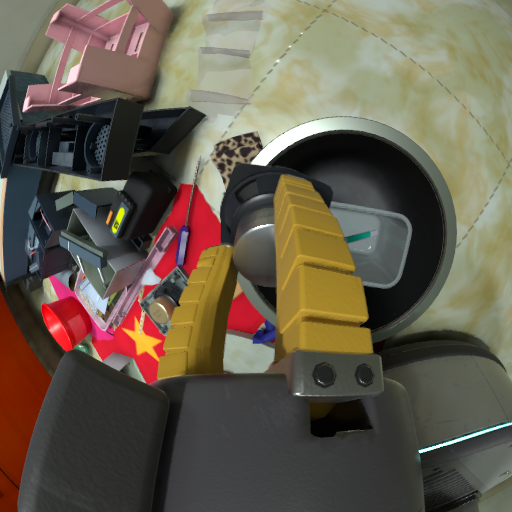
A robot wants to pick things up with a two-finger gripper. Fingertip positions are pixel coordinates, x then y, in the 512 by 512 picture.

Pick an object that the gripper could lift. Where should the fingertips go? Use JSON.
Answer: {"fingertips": [[180, 224], [195, 237]]}

